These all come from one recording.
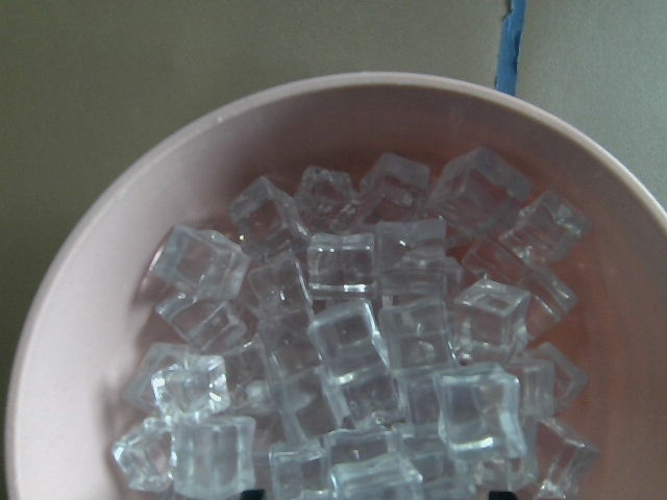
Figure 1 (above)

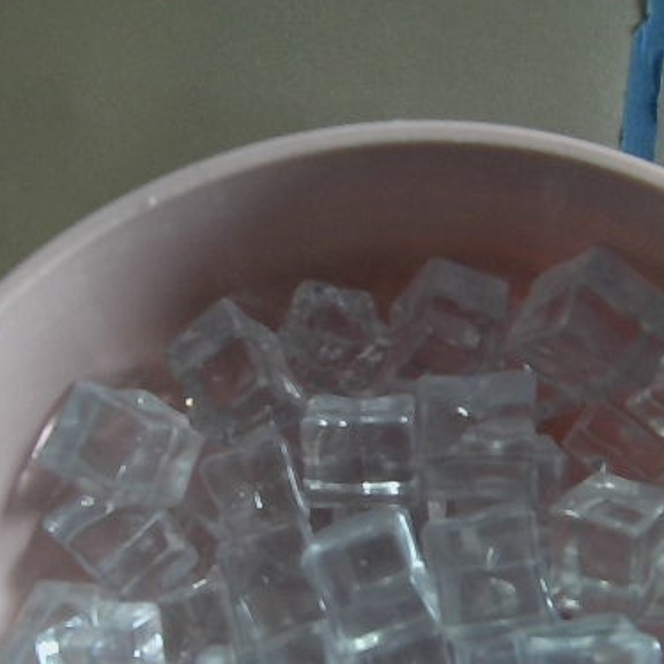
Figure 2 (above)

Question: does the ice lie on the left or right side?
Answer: left

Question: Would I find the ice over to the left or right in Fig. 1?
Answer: left

